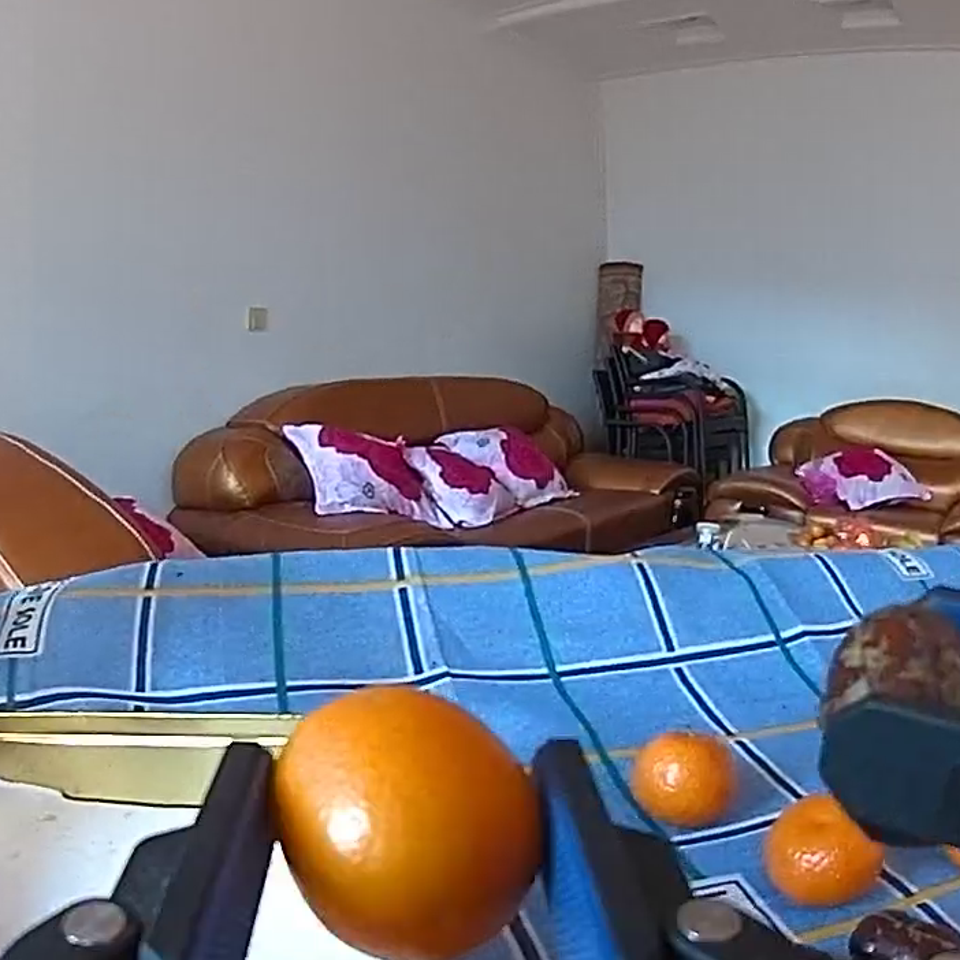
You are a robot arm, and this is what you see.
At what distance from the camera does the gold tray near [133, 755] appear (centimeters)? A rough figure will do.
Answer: Estimated at 33 centimeters.
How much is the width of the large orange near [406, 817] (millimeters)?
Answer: 33 millimeters, roughly.
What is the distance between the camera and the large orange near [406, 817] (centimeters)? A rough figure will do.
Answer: I'd estimate 10 centimeters.
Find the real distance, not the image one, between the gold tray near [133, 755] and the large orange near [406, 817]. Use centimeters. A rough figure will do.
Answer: It's about 27 centimeters.
